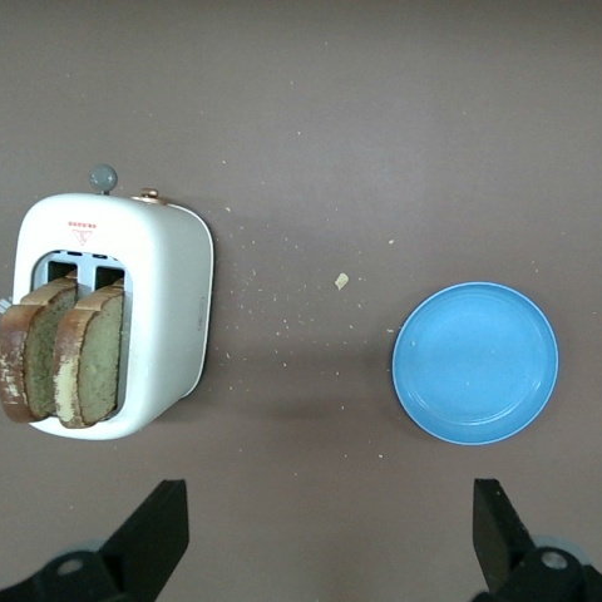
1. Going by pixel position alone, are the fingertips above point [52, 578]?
yes
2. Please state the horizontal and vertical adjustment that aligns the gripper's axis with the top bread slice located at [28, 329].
left by 240 mm and up by 28 mm
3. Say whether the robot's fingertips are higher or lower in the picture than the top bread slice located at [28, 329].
lower
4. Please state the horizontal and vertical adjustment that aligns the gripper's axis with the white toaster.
left by 177 mm and up by 96 mm
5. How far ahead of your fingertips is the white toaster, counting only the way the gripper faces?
266 mm
